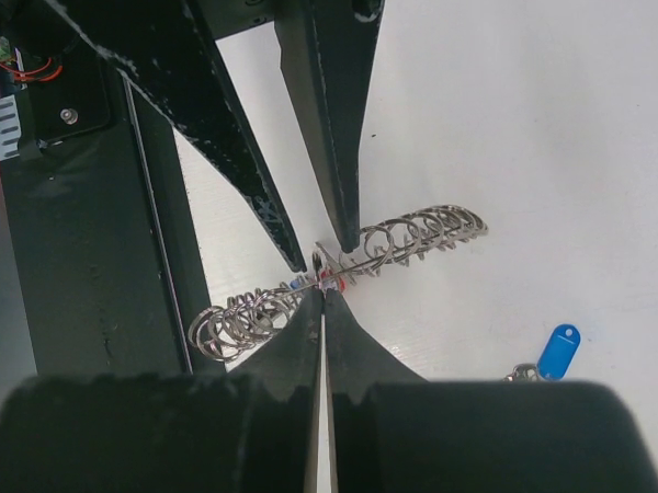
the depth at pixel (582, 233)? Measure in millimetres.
350 millimetres.
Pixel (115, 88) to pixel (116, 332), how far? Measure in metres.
0.217 metres.
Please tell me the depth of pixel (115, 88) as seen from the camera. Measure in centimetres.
38.0 centimetres.
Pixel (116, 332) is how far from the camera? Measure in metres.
0.370 metres.
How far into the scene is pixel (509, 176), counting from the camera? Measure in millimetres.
356 millimetres.
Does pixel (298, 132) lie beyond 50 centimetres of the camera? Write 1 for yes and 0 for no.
0
